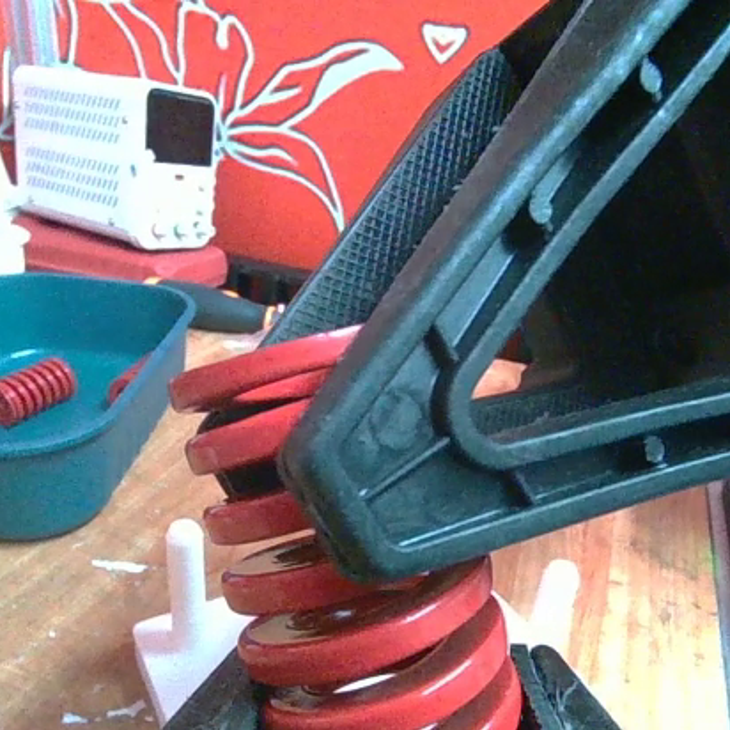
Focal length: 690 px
(1) Is the teal tray located at (31, 479) left or right of the robot hand? Reply in plain English.
Solution: Compared with the jaws, the teal tray located at (31, 479) is off to the left.
(2) Measured only along the gripper's pointing direction, how far away from the fingertips is the teal tray located at (31, 479)? A rough figure will do. Reply in plain English.
Solution: Counting only the direction the gripper points, the teal tray located at (31, 479) is ahead of the jaw tips by 211 millimetres.
